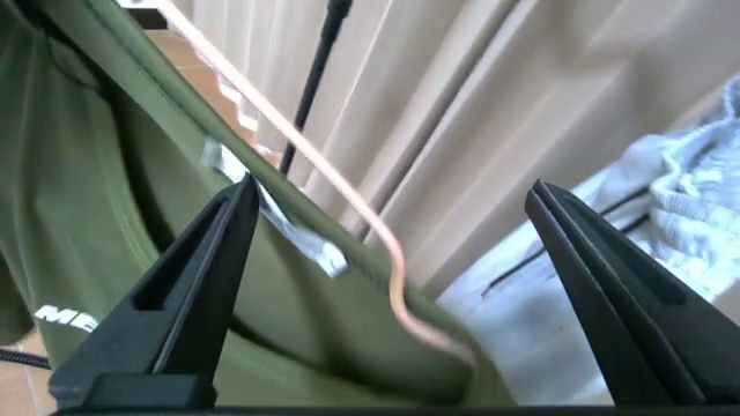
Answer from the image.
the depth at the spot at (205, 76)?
1.4 m
